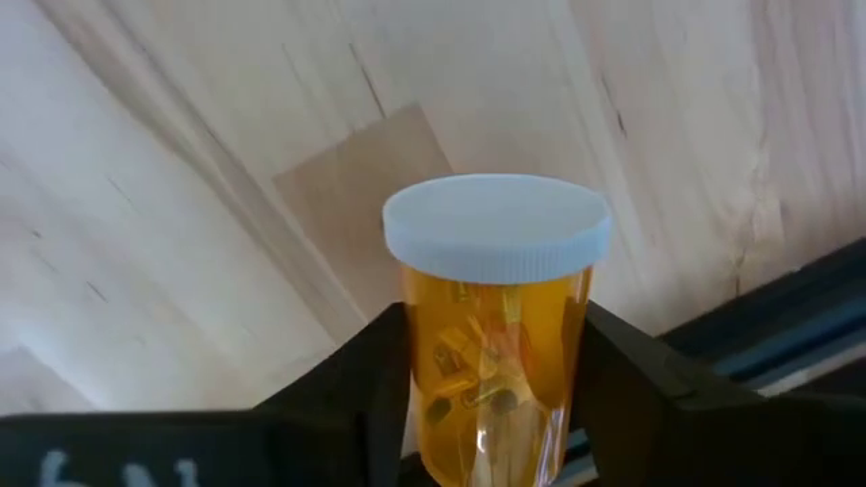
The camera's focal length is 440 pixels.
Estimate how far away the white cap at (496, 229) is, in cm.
8.2
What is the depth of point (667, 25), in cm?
11.3
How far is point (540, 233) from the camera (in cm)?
7.7
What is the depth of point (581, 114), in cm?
11.8
